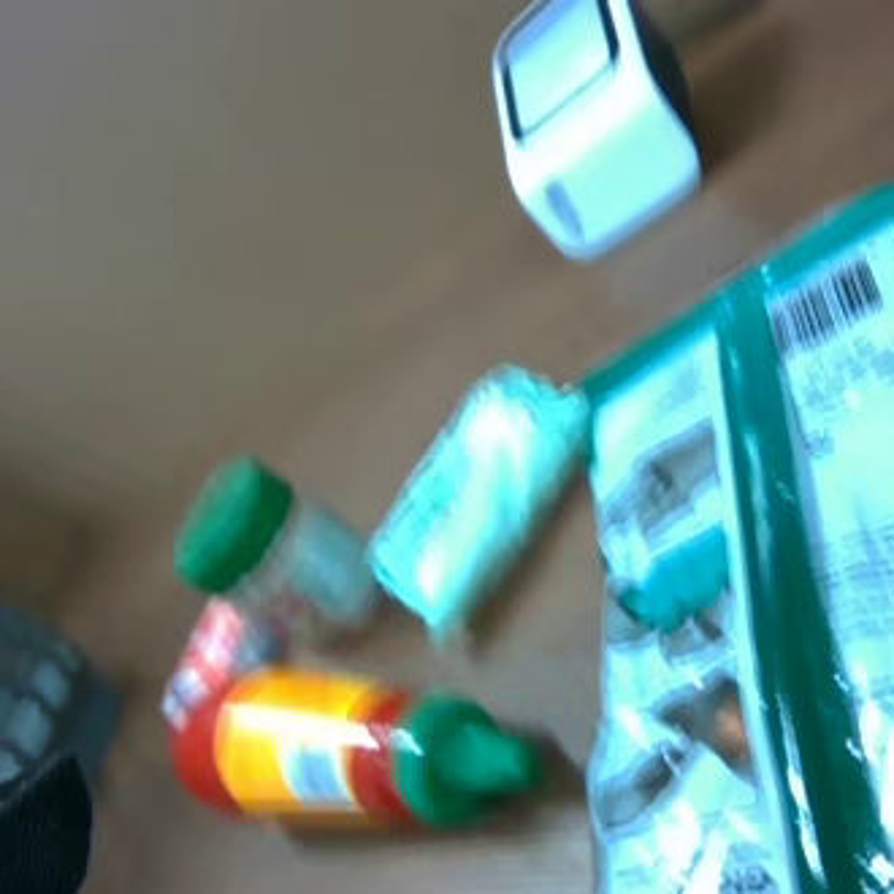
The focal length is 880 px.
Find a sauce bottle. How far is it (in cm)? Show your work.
Pixel: (312, 749)
Endpoints: (347, 824), (368, 679)
Apparent size = √((368 − 347)² + (824 − 679)²) = 147 px
True size ≈ 4.9 cm
Depth = focal length × true size / apparent size = 880 × 4.9 / 147 = 29.3 cm
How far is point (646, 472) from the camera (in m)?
0.304
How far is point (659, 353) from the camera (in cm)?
34.6
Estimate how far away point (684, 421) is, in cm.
30.5
